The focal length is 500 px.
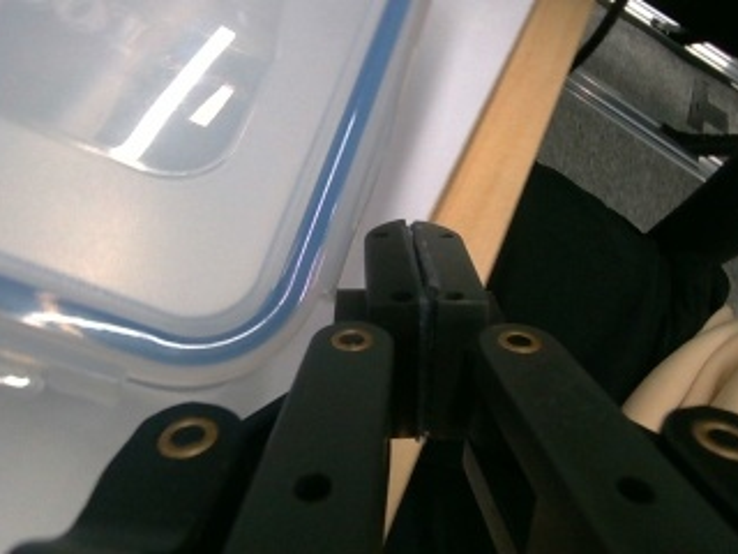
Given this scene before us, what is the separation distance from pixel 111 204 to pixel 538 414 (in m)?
0.148

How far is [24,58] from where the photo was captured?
162 mm

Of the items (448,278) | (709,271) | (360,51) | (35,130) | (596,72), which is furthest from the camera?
(596,72)

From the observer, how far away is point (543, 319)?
0.960 ft

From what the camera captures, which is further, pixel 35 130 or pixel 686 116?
pixel 686 116

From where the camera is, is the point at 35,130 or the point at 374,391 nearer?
the point at 374,391

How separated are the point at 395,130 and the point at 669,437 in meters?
0.155

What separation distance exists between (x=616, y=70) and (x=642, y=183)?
0.322m

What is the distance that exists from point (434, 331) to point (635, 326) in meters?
0.272

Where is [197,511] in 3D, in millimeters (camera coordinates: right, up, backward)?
(-18, -24, -52)

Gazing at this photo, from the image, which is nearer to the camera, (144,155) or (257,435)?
(257,435)

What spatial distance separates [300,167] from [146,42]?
0.069 metres

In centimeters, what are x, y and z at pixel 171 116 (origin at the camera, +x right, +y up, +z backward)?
(-6.8, 5.6, -17.4)

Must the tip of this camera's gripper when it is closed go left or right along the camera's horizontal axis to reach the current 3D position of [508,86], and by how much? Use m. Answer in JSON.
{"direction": "right", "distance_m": 0.052}

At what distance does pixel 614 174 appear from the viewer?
115.4 cm

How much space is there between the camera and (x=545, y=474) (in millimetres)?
56

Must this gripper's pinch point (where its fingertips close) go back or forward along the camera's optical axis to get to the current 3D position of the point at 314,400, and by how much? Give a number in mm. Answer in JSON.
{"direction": "back", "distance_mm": 46}

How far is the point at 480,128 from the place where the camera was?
0.212m

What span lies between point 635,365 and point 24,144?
319 millimetres

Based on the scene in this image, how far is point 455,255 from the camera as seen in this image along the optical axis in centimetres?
10.3

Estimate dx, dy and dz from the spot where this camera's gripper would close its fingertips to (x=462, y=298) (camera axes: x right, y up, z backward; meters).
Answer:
(0.005, -0.002, 0.025)

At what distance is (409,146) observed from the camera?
192 mm

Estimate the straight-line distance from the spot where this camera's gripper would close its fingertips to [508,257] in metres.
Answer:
0.204

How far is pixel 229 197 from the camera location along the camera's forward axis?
6.78 inches

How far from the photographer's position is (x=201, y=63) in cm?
18.1

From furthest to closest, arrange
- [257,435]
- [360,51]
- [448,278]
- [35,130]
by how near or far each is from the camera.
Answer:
[360,51]
[35,130]
[448,278]
[257,435]

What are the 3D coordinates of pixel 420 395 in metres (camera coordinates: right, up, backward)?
(0.009, -0.021, -0.090)
